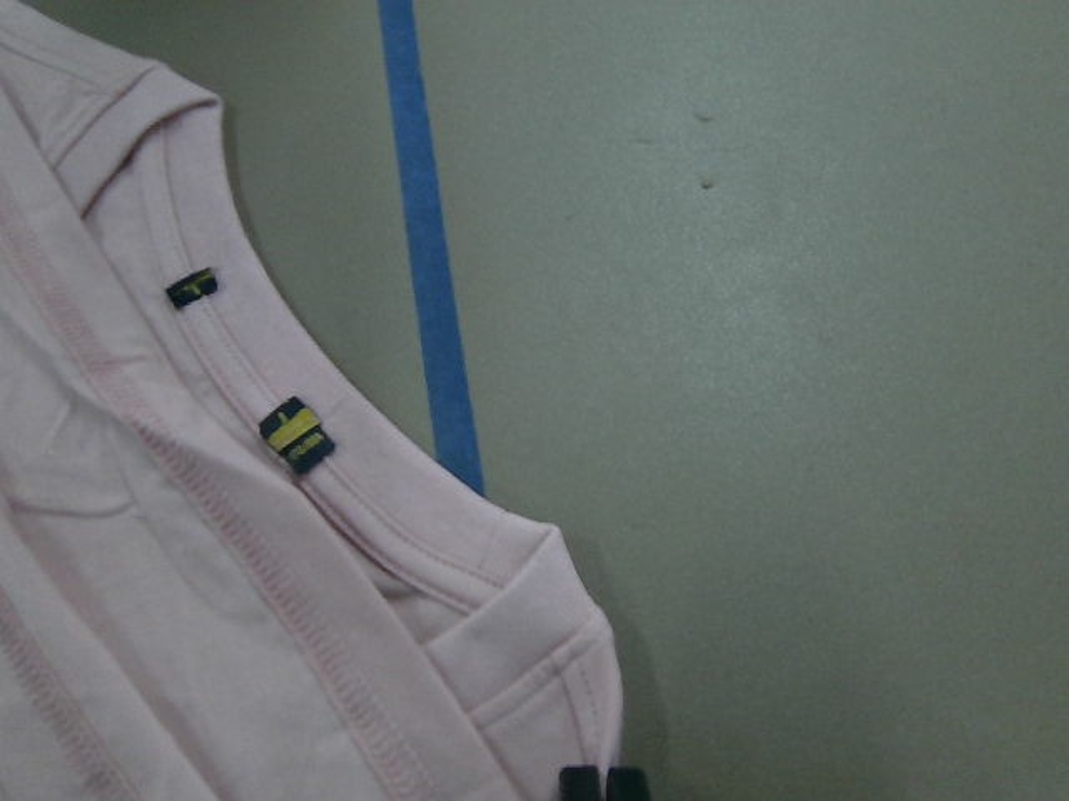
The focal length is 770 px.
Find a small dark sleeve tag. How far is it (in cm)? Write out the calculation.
Pixel: (291, 429)
Edge pixels: (278, 452), (316, 418)
Size in the image = √((316 − 278)² + (452 − 418)²) = 51 px
True size ≈ 1.2 cm
Depth = focal length × true size ÷ size in the image = 770 × 1.2 ÷ 51 = 18.1 cm
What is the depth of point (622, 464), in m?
0.178
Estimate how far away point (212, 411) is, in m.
0.186
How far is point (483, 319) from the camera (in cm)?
19.2
